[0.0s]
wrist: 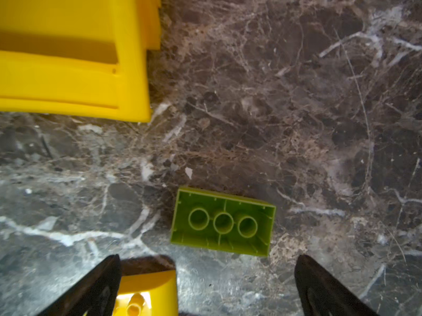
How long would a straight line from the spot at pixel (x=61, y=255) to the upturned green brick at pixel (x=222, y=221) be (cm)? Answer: About 11.5 cm, straight-line.
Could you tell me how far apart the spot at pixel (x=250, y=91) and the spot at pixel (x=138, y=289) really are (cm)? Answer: It comes to 15.2 cm.
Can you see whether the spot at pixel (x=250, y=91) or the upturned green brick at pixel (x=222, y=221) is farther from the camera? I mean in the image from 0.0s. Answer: My answer is the spot at pixel (x=250, y=91).
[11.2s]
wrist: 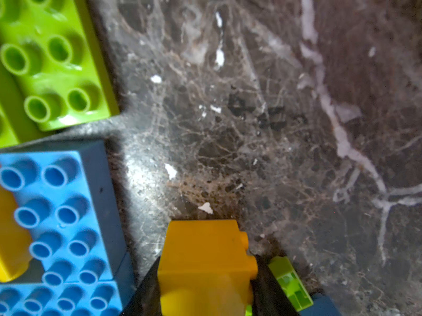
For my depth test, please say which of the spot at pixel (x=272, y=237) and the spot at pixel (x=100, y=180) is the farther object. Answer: The spot at pixel (x=272, y=237) is the farther one.
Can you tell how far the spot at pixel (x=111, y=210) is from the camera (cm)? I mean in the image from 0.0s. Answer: Somewhere near 12.4 cm.
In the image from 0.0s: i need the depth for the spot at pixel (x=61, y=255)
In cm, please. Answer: Somewhere near 12.0 cm.
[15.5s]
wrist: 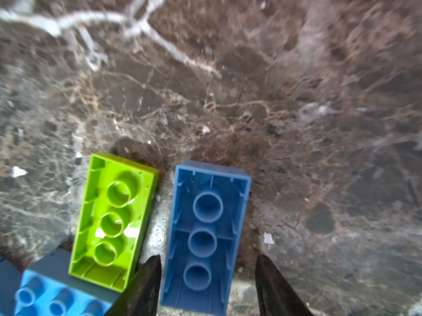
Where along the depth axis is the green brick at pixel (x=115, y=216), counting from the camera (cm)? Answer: Approximately 9.4 cm.
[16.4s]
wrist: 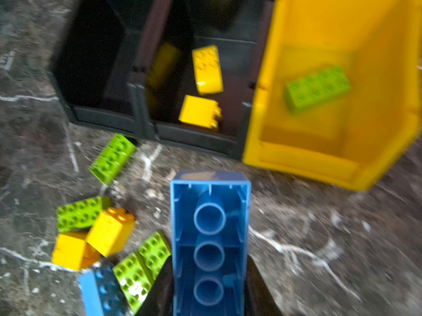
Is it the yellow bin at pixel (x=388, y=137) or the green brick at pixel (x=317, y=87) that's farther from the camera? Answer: The green brick, by depth.
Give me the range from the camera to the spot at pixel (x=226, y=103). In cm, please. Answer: Estimated at 24.4 cm.
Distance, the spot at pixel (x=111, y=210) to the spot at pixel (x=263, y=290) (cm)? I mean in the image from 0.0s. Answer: Straight line: 12.8 cm.
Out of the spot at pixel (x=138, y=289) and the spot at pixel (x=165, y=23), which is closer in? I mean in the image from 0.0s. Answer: The spot at pixel (x=138, y=289) is closer to the camera.
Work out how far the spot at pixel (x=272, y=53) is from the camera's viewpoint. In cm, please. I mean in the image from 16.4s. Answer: It's about 16.5 cm away.
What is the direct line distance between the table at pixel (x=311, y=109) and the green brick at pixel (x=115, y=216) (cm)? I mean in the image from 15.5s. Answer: Looks like 11.6 cm.
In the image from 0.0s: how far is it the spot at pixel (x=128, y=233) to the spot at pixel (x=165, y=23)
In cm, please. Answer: Close to 14.6 cm.
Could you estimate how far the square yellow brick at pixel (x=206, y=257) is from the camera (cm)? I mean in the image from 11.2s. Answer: 7.8 cm from the camera.
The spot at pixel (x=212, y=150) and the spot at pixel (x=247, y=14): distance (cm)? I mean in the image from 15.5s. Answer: That's roughly 6.5 cm.
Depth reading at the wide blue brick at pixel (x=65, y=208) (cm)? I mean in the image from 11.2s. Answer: Roughly 7.2 cm.
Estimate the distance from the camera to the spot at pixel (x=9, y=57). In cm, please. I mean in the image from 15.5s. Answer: The camera is 9.4 cm from the spot at pixel (x=9, y=57).
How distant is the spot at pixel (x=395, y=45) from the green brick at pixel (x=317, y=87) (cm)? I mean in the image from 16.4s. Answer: They're about 6.5 cm apart.
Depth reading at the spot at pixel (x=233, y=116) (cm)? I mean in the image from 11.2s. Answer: Maybe 8.6 cm.
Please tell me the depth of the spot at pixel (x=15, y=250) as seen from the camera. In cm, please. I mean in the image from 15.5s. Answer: Estimated at 10.6 cm.
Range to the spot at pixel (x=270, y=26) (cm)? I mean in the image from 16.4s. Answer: I'd say 17.2 cm.
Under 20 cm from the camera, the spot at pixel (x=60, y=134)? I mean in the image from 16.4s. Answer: no
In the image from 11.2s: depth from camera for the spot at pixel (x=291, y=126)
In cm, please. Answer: Close to 8.9 cm.
